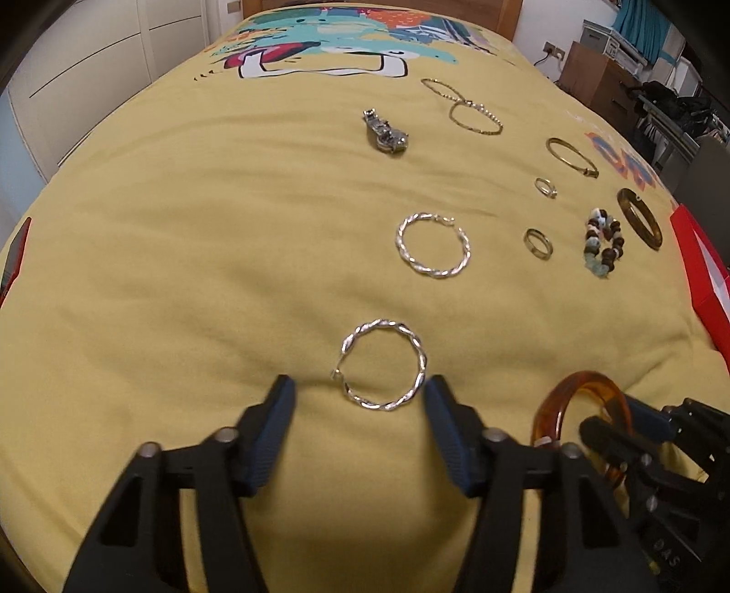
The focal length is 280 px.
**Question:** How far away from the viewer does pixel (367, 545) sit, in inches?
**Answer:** approx. 3.0 in

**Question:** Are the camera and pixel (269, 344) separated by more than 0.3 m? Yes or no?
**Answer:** no

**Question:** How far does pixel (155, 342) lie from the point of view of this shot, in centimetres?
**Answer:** approx. 10.1 cm

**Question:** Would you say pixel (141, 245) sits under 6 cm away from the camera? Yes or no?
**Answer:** no

